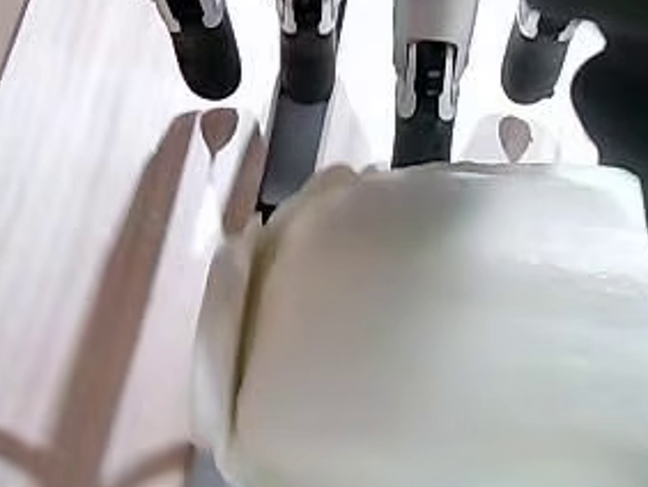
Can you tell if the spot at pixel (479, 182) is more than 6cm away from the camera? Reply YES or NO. YES
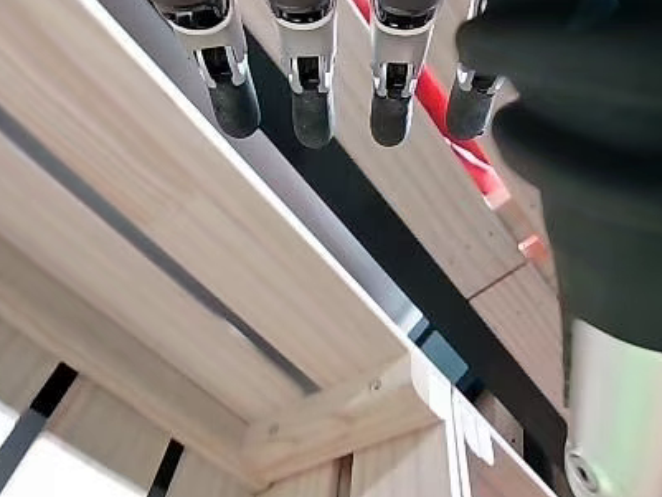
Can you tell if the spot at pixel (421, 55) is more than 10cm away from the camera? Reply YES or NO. YES
